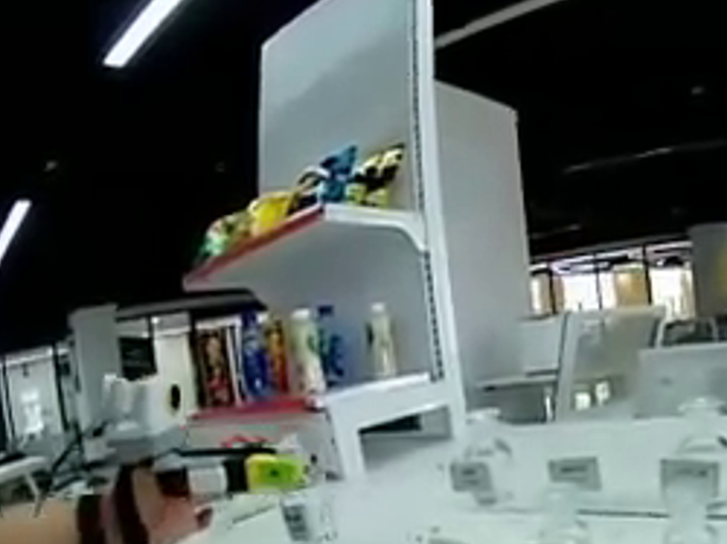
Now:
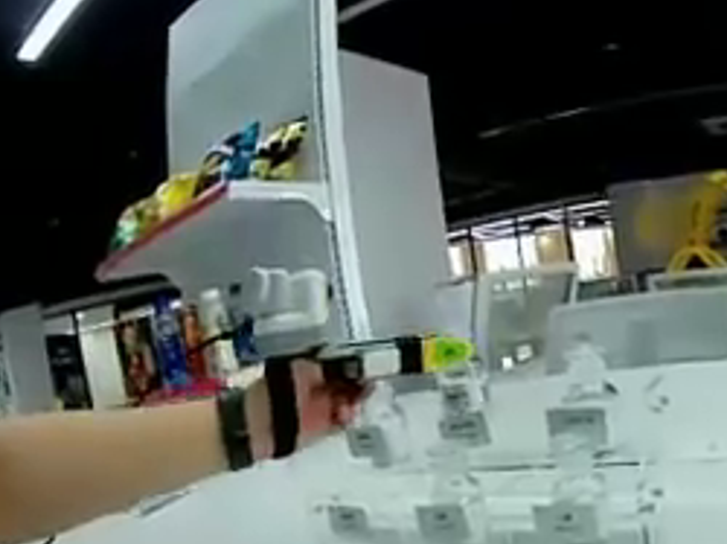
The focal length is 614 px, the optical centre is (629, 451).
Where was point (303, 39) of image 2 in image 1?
[400, 68]
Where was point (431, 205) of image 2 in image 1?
[516, 238]
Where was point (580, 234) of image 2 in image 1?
[658, 273]
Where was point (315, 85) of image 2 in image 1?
[412, 116]
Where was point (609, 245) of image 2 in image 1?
[687, 287]
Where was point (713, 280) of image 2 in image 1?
out of view
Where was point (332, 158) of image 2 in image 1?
[428, 189]
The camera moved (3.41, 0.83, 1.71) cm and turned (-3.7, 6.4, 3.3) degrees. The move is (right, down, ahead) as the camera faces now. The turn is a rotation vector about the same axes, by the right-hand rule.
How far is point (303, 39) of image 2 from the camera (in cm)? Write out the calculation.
In image 1: (400, 68)
Lens distortion: too large to triangulate
Estimated depth ≈ 107.0 cm
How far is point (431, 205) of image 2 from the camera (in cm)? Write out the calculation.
In image 1: (516, 238)
Lens distortion: too large to triangulate
Estimated depth ≈ 350.2 cm
